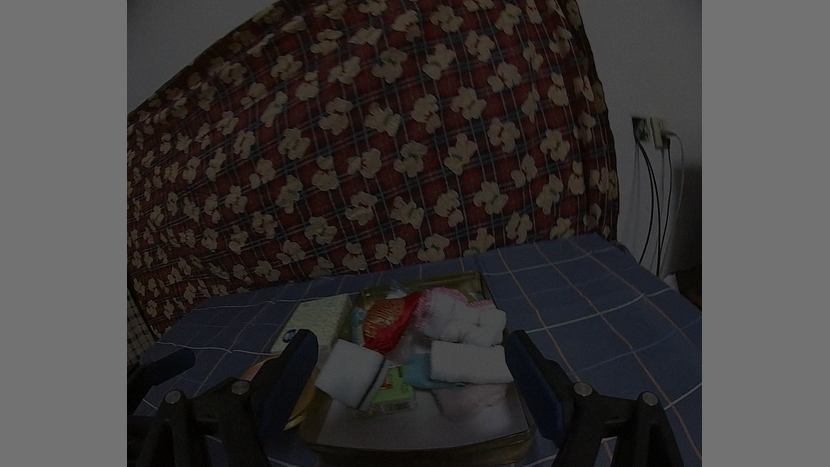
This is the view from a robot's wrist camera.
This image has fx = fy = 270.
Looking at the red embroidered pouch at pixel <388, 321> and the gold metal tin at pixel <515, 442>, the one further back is the red embroidered pouch.
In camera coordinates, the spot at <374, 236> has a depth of 593 millimetres.
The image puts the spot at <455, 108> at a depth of 511 millimetres.
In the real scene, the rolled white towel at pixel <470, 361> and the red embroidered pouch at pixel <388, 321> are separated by 112 millimetres, point to point.
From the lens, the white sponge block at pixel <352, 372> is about 210 millimetres away.
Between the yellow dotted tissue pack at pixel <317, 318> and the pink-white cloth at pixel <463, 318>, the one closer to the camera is the pink-white cloth.
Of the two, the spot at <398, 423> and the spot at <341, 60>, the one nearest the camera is the spot at <398, 423>.
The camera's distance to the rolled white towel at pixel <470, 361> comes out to 201 millimetres.
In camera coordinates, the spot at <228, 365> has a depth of 328 millimetres.
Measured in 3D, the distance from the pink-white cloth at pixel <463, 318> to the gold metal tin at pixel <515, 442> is 143 millimetres.
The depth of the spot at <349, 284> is 564 millimetres.
